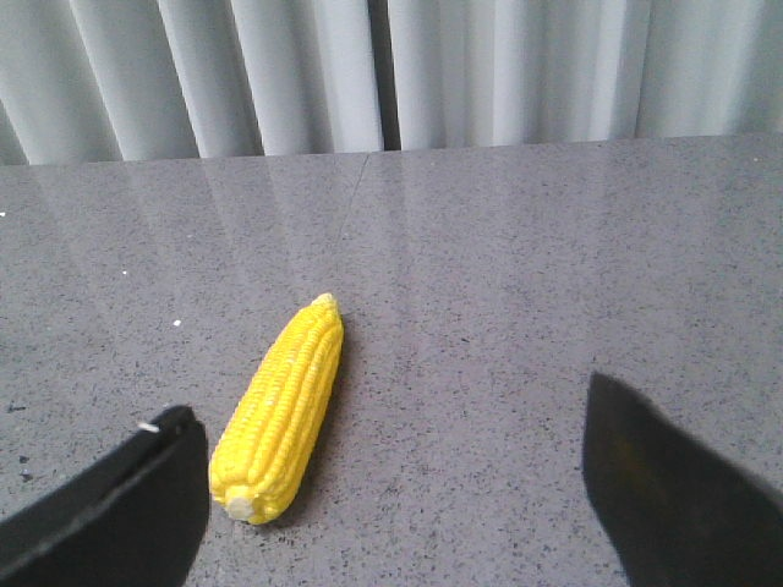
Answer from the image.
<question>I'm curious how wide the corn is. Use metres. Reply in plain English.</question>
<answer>Close to 0.049 meters.</answer>
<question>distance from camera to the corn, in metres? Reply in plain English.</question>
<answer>It's 0.334 meters away.</answer>
